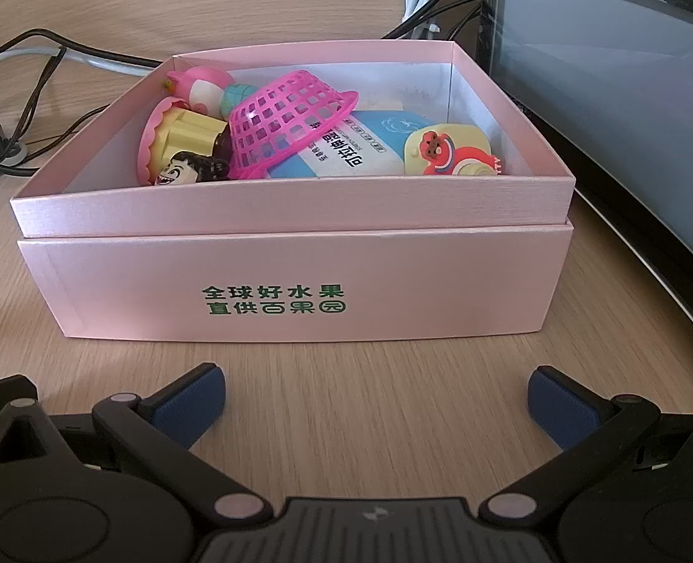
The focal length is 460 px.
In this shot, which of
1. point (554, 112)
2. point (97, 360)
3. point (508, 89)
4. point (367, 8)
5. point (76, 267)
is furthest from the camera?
point (367, 8)

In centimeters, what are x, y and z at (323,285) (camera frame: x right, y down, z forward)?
(-0.8, 0.1, 15.2)

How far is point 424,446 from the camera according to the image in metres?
0.14

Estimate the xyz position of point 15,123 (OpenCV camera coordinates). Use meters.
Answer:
(-0.316, -0.144, 0.336)

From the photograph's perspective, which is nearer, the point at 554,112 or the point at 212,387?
the point at 212,387

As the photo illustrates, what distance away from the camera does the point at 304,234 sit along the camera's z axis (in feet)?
0.46

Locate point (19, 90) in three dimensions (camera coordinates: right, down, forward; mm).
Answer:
(-304, -170, 319)

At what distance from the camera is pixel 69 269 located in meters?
0.15

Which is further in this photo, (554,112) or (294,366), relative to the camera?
(554,112)

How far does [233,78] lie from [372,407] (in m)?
0.23

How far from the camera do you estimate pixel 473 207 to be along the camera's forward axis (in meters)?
0.14

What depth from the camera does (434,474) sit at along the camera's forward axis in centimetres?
13.1

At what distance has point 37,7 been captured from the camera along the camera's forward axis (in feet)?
0.91

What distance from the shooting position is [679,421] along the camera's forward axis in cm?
7.3

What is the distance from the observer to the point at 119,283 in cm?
15.1

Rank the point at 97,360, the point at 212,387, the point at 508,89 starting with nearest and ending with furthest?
the point at 212,387 → the point at 97,360 → the point at 508,89

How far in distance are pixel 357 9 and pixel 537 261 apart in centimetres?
29.0

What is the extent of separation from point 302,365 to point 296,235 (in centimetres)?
5.1

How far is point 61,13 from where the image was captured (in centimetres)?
28.7

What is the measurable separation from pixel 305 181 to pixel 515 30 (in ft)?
0.72

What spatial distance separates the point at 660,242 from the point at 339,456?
0.495ft

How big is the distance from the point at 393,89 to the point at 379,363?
20.0 centimetres

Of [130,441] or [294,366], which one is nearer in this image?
[130,441]
